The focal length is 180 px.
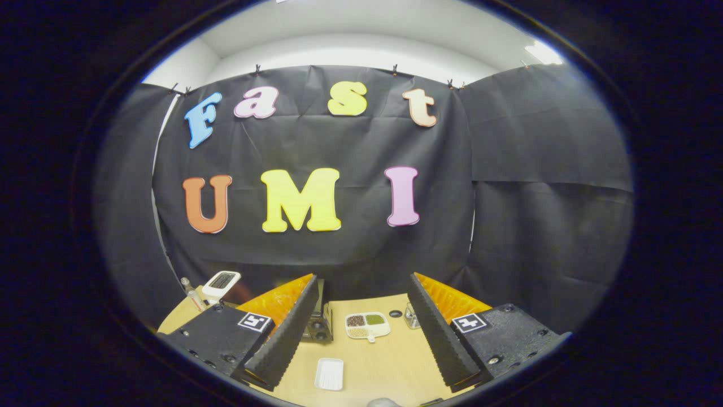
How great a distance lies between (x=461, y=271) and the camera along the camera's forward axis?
2.848 feet

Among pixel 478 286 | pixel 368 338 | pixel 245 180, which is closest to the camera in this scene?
pixel 368 338

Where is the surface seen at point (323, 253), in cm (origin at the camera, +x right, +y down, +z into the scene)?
(-18.4, 23.2, 74.8)

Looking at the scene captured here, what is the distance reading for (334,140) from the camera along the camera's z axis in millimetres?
746

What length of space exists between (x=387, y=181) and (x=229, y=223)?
75.6cm

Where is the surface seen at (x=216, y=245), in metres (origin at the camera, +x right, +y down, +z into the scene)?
(-0.715, 0.212, 0.615)

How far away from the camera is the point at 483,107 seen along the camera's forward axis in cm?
67.5

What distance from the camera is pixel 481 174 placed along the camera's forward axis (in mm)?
785

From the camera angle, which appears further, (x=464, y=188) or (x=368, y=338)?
(x=464, y=188)

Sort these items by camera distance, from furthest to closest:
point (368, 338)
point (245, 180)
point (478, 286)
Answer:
point (478, 286) → point (245, 180) → point (368, 338)

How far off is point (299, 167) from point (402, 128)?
515 millimetres

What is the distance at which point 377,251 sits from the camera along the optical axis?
0.794 m

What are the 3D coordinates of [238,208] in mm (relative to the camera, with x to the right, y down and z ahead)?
(-570, 12, 659)

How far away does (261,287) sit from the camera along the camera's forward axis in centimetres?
62.6

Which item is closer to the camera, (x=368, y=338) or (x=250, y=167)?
(x=368, y=338)

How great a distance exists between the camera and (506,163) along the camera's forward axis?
633 mm

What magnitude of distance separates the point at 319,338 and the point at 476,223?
0.924 meters

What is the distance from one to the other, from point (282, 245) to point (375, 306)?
1.632 feet

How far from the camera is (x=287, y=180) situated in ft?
2.362

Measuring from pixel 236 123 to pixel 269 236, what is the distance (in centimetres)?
65.8

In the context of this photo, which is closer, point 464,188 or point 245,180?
point 245,180

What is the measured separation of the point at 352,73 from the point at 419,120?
478 mm

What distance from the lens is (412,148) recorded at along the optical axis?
0.794 metres
